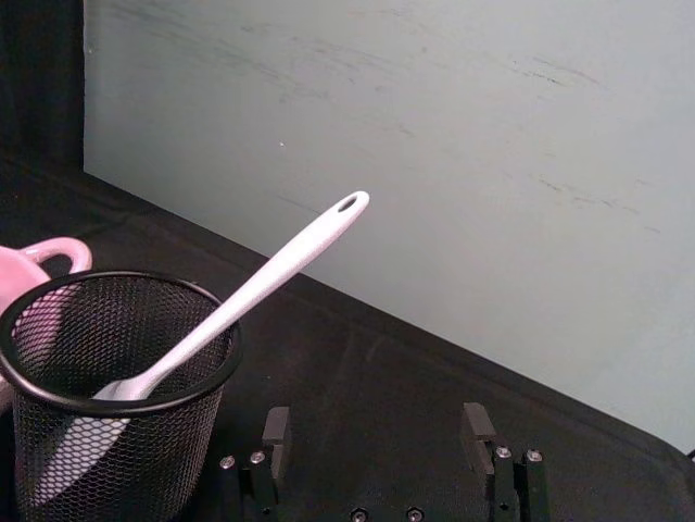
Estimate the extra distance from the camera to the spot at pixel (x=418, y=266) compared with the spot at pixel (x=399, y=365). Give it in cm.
approximately 36.9 cm
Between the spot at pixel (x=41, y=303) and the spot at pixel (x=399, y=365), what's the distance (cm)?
approximately 26.5 cm
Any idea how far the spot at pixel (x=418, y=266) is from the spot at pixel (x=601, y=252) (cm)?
approximately 27.8 cm
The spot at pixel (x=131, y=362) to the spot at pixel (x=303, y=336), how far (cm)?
approximately 16.1 cm
